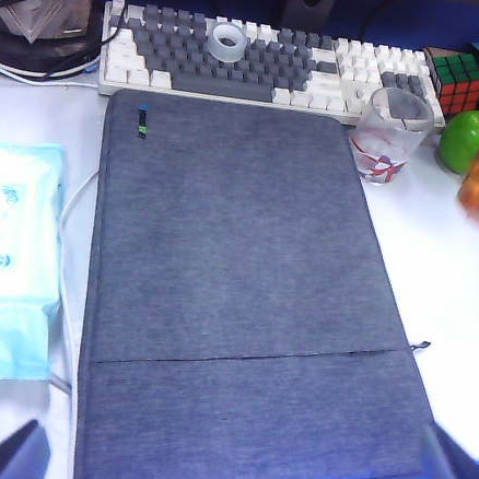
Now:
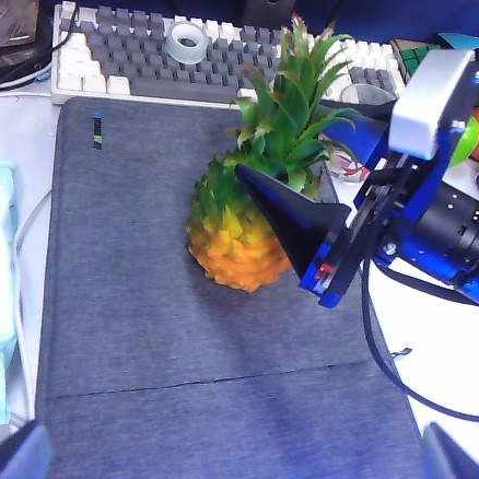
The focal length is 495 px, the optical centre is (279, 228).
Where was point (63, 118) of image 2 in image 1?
[111, 108]
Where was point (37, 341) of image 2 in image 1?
[81, 311]
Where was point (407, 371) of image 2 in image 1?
[424, 363]
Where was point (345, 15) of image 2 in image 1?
[379, 22]
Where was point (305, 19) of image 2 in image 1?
[341, 24]
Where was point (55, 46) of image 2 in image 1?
[104, 40]
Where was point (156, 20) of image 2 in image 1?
[199, 19]
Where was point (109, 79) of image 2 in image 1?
[153, 73]
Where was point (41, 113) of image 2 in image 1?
[87, 102]
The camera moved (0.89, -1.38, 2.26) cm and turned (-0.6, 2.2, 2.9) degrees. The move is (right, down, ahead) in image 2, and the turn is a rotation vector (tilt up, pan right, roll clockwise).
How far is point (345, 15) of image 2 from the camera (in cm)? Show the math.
Match in image 1: (379, 22)
Lens distortion: small
With the camera's turn undone = (379, 22) rotated by (0.6, -2.2, -2.9) degrees = (349, 13)
Disparity in x = 349 - 345 = 4 px, too small to triangulate
Depth ≈ 70.7 cm
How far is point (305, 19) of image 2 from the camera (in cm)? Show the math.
Match in image 1: (341, 24)
Lens distortion: small
With the camera's turn undone = (341, 24) rotated by (0.6, -2.2, -2.9) degrees = (311, 16)
Disparity in x = 311 - 305 = 6 px, too small to triangulate
Depth ≈ 69.2 cm
